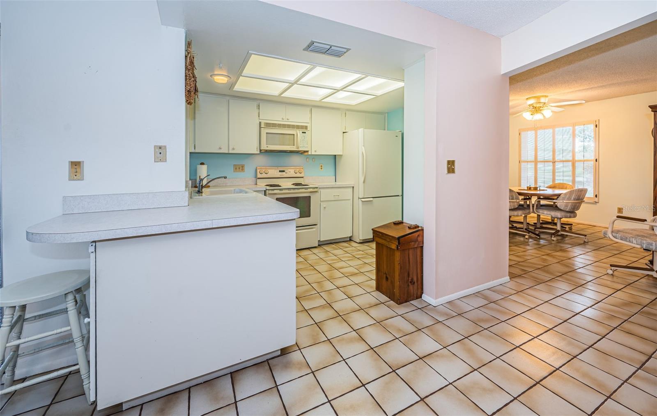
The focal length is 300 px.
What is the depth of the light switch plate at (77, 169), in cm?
176.1
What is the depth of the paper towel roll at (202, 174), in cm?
376.4
